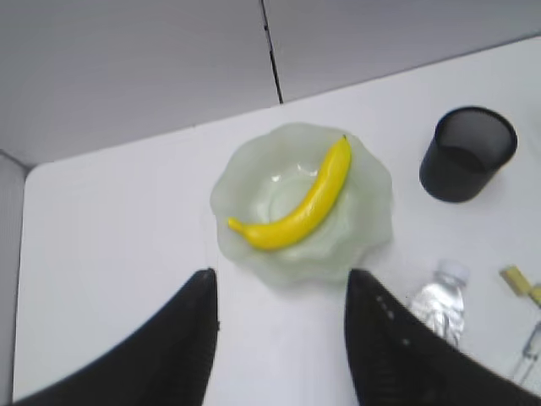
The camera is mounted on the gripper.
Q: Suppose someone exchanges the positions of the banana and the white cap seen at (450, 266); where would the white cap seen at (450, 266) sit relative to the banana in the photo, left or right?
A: left
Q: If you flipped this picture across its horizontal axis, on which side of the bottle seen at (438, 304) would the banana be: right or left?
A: left
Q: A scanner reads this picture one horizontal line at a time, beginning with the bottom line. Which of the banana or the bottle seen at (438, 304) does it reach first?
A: the bottle
